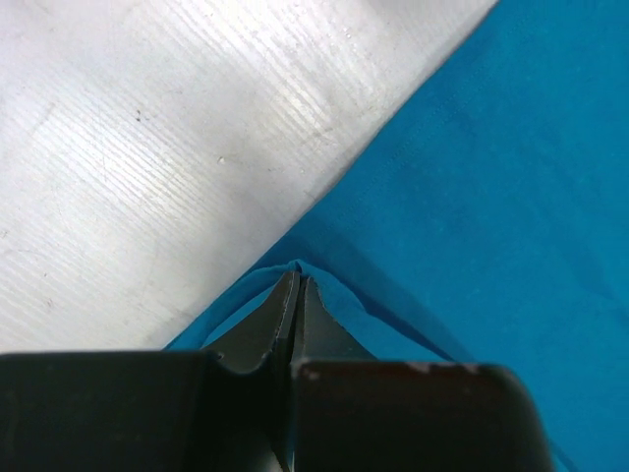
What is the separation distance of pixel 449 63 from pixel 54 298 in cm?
22.1

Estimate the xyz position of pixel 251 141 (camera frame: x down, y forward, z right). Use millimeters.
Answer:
(-45, 177, -28)

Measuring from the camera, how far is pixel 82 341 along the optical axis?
0.200 metres

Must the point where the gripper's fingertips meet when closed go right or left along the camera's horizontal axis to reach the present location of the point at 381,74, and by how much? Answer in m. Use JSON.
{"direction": "right", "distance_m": 0.036}

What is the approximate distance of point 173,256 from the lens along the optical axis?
19.1cm

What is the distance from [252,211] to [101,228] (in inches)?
2.78

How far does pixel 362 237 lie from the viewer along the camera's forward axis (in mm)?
203

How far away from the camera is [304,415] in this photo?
0.101ft

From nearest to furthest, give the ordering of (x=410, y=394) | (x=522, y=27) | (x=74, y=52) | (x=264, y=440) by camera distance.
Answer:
(x=410, y=394) → (x=264, y=440) → (x=74, y=52) → (x=522, y=27)

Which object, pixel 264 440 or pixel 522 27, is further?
pixel 522 27

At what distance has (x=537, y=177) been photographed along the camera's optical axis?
0.206 meters

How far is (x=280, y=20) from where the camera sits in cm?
16.0

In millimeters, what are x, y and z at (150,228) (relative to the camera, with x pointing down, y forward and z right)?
(-6, 184, -77)

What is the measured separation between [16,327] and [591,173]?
31.3cm

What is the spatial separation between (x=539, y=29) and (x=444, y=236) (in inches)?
4.20

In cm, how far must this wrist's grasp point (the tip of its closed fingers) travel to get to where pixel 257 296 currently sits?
6.2

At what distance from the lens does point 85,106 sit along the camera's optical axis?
0.161m

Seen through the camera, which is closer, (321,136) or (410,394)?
(410,394)

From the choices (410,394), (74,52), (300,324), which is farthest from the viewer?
(74,52)

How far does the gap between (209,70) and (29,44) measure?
69mm

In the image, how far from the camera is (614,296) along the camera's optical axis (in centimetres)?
24.5

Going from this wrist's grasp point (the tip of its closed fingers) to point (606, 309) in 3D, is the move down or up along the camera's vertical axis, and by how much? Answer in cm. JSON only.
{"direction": "down", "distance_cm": 2.8}

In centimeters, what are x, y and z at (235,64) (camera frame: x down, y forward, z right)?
(-7.5, 16.4, -3.3)

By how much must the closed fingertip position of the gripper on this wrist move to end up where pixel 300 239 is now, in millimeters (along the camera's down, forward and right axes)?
(-18, 48, -1)

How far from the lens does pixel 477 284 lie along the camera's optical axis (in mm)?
225

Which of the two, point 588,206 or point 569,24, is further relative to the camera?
point 588,206

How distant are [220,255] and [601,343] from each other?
26.0cm
